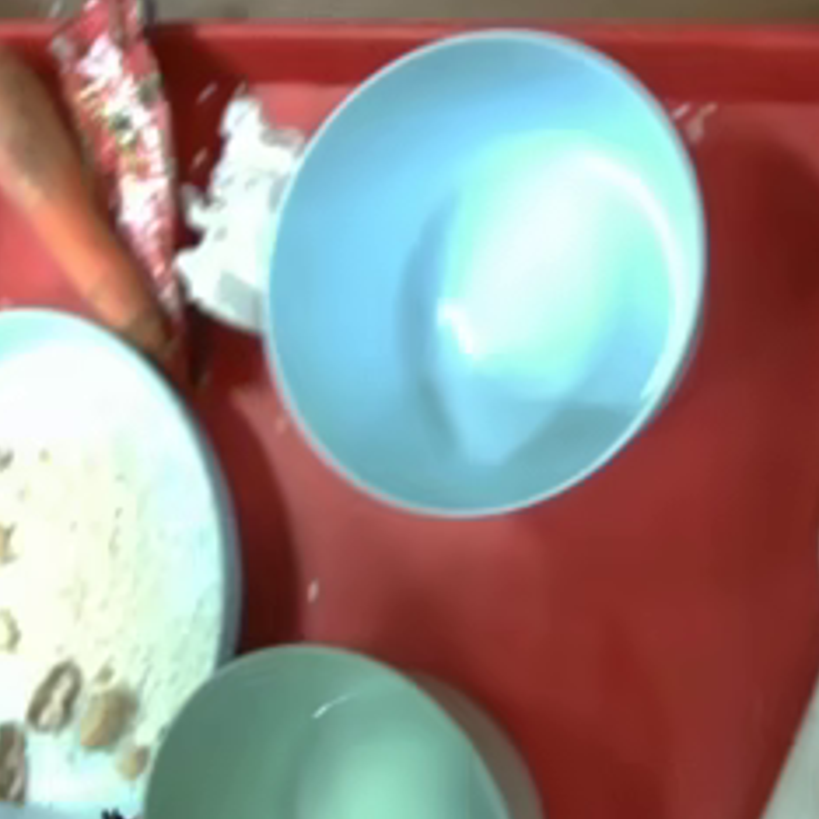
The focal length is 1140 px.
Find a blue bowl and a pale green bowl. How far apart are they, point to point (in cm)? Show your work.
Blue bowl: at (491, 222), depth ≈ 32.4 cm
Pale green bowl: at (344, 817), depth ≈ 34.1 cm
Gap in the image plane ≈ 18.0 cm
Depth gap = 34.1 - 32.4 = 1.7 cm
Total distance = √(gap in the image plane² + depth gap²) = √(18.0² + 1.7²) = 18.1 cm
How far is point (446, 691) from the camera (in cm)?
31.3
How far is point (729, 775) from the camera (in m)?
0.293
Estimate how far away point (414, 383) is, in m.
0.328
